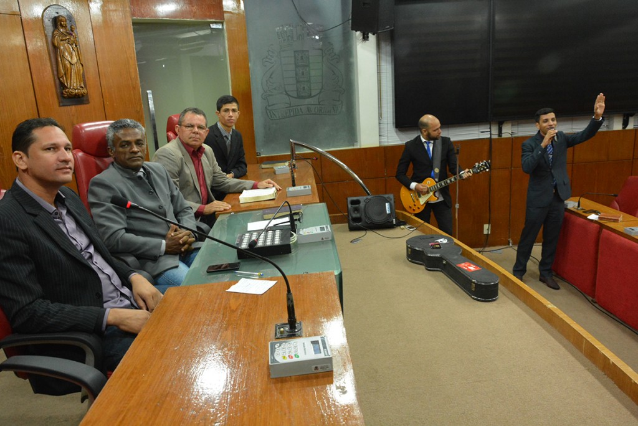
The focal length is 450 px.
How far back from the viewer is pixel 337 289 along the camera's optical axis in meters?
1.49

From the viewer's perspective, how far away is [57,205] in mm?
1773

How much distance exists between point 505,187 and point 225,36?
11.4 ft

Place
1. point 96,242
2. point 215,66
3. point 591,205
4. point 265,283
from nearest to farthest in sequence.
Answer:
point 265,283 → point 96,242 → point 591,205 → point 215,66

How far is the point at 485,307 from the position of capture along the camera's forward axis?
7.63 feet

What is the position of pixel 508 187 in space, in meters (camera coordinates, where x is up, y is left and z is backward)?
(0.29, -2.16, -5.20)

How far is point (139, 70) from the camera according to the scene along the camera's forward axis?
4648mm

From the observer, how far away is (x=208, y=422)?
0.92 meters

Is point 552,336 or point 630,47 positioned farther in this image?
point 630,47

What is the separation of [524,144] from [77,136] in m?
3.17

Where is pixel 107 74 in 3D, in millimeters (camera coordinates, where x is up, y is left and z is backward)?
(1175, 1793, -3855)

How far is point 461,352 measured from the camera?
1978mm

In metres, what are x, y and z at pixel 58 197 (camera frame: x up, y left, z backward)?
(0.06, 1.02, -1.77)

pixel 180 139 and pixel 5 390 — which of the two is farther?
pixel 180 139

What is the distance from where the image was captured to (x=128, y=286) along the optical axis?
6.20 feet

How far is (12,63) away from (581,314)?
4.48 metres

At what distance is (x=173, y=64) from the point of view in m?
4.73

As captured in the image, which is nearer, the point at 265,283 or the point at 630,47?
the point at 265,283

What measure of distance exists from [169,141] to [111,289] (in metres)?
2.24

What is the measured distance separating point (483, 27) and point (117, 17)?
3591 mm

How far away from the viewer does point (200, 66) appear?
4773 mm

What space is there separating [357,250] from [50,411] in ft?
6.56

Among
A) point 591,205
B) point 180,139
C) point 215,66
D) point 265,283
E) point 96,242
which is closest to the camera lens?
point 265,283
